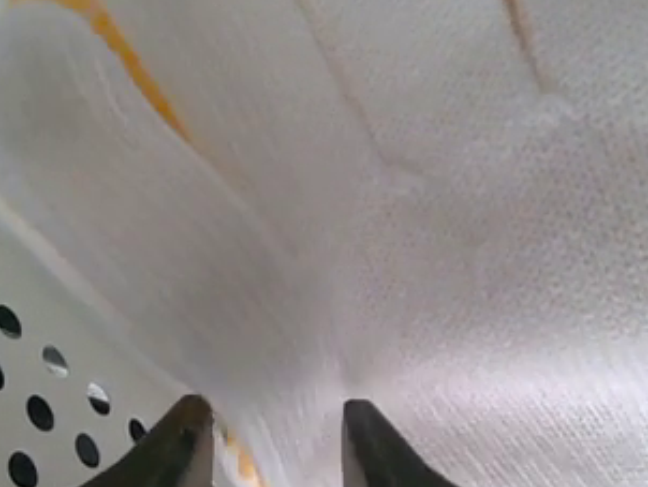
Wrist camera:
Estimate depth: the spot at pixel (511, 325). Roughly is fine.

That's 0.15 m.

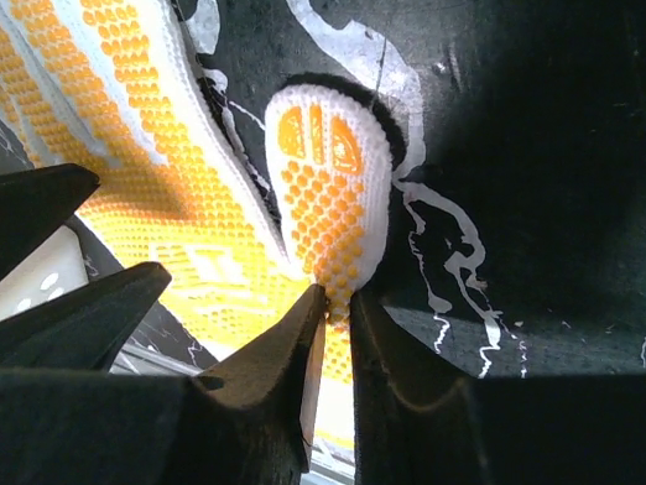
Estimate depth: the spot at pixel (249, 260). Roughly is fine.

That's 0.16 m.

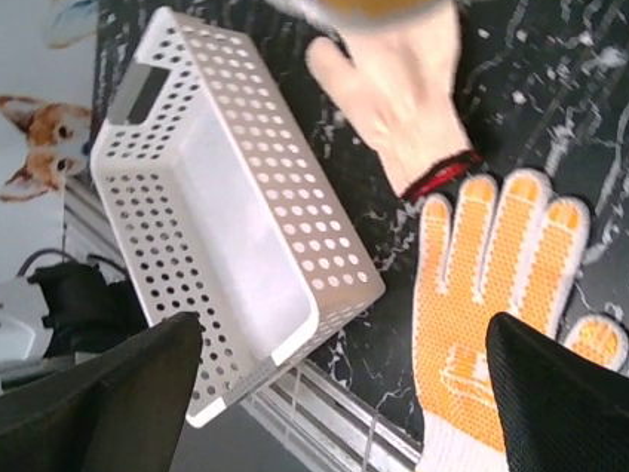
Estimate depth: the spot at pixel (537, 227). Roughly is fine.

That's 0.34 m.

